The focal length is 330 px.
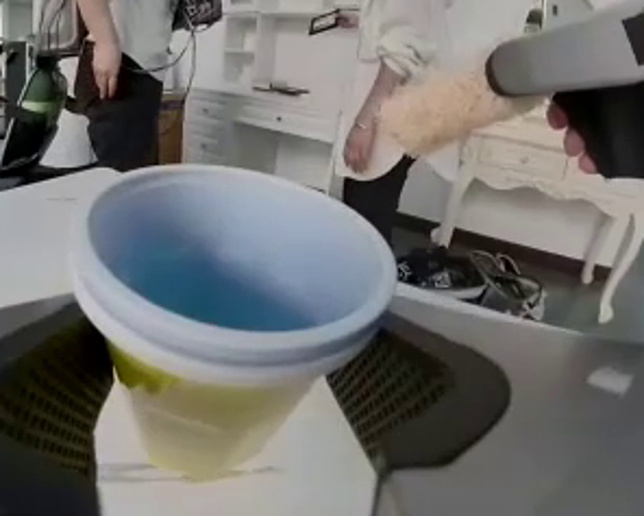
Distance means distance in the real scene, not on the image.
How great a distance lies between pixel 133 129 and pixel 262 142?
1.385 metres

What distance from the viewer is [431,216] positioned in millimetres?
2165

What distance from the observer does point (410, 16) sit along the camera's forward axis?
69.2 cm

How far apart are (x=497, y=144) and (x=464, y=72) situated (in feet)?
5.228

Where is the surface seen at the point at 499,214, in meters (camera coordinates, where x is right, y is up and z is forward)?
(1.091, 0.205, 2.054)

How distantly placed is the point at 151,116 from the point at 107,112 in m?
0.137

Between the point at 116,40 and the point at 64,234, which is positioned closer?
the point at 64,234

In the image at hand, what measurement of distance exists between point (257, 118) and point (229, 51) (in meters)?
0.750

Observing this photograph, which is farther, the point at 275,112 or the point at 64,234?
the point at 275,112

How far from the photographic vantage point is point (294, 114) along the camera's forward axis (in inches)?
60.49

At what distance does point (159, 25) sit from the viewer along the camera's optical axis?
26.61 inches

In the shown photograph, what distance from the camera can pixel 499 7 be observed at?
4.848ft

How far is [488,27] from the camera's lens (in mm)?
1549

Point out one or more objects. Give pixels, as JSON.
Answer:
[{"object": "small tapered cup", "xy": [227, 312]}]

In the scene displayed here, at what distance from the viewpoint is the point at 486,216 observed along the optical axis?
2089 mm

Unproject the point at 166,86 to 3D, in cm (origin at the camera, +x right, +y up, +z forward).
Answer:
(-119.3, 131.7, 212.7)

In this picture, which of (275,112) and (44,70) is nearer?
(44,70)

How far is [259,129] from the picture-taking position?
6.498 feet
